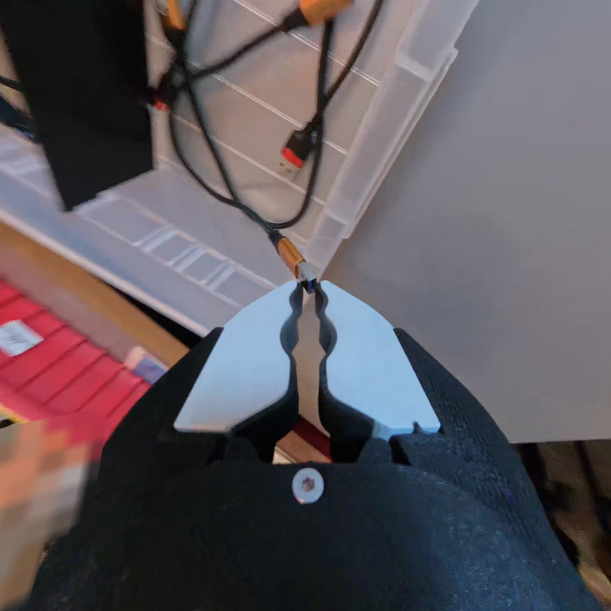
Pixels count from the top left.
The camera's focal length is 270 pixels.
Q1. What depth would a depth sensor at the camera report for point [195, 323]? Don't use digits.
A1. Fifteen centimetres

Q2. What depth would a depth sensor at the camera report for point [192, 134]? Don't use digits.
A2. Nineteen centimetres

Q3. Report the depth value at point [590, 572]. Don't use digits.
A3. One hundred forty-four centimetres

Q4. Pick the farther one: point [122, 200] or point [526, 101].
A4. Point [122, 200]

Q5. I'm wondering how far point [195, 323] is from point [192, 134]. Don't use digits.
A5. Thirteen centimetres

